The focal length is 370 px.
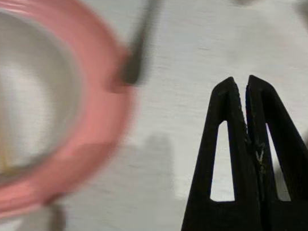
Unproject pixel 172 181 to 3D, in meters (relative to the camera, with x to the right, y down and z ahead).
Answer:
(0.014, 0.051, 0.288)

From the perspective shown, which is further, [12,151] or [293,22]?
[293,22]

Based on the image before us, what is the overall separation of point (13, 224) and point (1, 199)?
0.019 metres

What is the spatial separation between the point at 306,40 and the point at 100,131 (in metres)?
0.279

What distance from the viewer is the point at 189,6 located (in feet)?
1.273

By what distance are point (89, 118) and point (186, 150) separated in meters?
0.083

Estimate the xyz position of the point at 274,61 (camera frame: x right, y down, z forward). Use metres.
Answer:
(0.128, -0.058, 0.383)

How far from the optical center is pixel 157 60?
341 mm

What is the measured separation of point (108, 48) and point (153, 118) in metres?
0.067

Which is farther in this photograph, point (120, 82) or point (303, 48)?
point (303, 48)

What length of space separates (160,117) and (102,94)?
54 millimetres

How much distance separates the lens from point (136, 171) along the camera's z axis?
0.284m

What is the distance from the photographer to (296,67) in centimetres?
38.9

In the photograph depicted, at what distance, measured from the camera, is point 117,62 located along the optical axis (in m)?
0.298

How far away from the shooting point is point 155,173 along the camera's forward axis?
0.287 metres

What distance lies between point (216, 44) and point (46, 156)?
0.659 feet

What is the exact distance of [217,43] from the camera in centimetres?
37.2

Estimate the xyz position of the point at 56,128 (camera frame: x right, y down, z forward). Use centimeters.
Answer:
(-6.8, 0.9, 27.4)

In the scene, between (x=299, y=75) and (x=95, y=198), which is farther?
(x=299, y=75)

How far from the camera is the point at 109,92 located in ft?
0.943

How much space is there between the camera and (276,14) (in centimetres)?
42.1
